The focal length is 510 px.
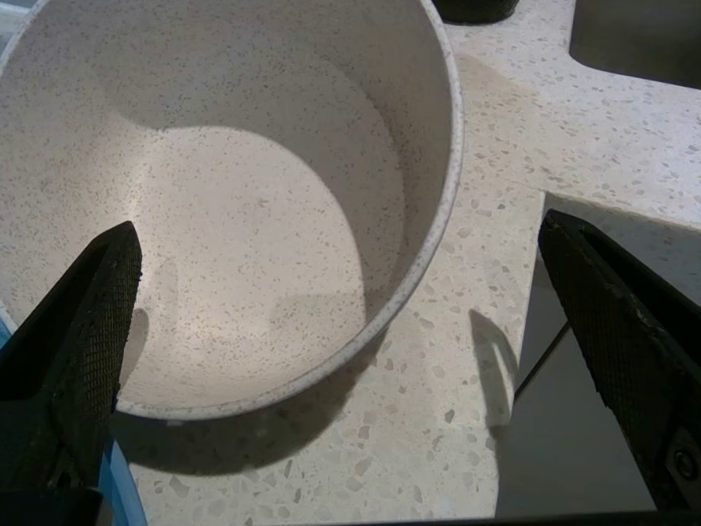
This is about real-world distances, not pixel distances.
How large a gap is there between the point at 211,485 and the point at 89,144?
0.12 meters

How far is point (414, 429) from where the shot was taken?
150 mm

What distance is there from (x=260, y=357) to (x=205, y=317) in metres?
0.03

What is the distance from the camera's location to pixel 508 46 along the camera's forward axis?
27.5 centimetres

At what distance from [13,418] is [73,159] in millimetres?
110

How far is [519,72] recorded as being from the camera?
0.26 metres

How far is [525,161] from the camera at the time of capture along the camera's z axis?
0.22 m

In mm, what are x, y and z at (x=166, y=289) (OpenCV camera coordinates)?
(-62, 9, 166)

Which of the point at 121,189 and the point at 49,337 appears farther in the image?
the point at 121,189

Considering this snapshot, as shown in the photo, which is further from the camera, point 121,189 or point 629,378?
point 121,189

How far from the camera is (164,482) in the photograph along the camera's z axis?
0.444ft

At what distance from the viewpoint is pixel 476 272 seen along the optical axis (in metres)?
0.19

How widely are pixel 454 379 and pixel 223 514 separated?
0.08 metres

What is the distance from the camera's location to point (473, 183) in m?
0.21

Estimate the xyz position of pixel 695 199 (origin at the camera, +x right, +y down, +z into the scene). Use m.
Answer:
(0.132, -0.024, 0.208)

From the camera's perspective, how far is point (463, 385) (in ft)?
0.53

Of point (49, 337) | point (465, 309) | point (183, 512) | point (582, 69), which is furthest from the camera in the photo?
point (582, 69)

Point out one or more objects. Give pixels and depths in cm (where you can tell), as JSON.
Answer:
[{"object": "sink", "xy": [691, 28]}, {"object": "speckled counter", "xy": [510, 130], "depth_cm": 23.3}, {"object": "cream bowl", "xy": [218, 209]}]
